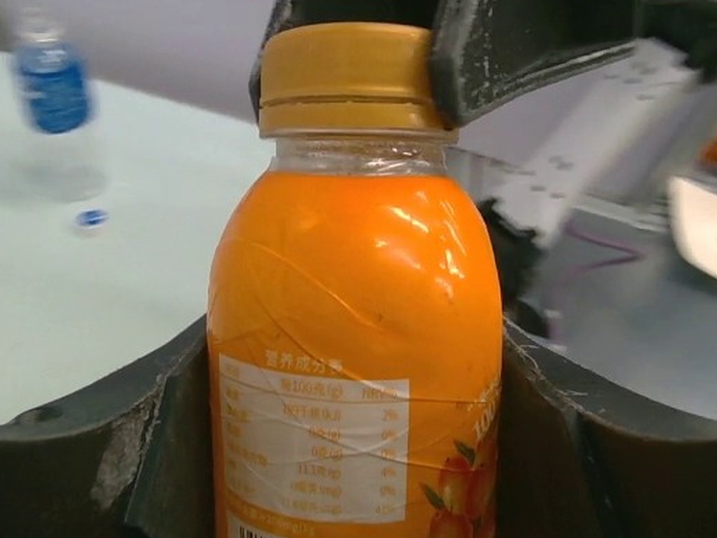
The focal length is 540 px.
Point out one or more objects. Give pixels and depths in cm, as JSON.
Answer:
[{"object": "cap", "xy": [346, 78], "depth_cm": 9.1}]

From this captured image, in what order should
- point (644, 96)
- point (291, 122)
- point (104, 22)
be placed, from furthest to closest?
1. point (104, 22)
2. point (644, 96)
3. point (291, 122)

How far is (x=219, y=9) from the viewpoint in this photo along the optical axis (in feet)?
2.38

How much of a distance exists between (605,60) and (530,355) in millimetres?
83

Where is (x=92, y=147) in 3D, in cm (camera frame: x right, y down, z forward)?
(-28.9, -13.2, 58.4)

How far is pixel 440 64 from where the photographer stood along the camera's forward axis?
0.09 meters

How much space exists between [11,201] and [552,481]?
0.69 metres

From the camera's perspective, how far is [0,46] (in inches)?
32.65

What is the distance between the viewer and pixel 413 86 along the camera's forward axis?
0.09 meters

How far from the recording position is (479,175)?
30.77 inches

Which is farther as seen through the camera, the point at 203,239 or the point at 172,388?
the point at 203,239

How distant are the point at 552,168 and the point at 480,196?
0.28 meters

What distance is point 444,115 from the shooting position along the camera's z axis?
0.10 meters

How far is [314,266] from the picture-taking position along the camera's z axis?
0.289 ft

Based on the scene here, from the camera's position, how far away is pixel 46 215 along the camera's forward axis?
1.927 ft

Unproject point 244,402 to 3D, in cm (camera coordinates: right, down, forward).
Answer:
(-1.9, 2.3, 9.3)

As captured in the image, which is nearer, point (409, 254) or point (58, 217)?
point (409, 254)

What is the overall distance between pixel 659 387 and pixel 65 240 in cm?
65.8
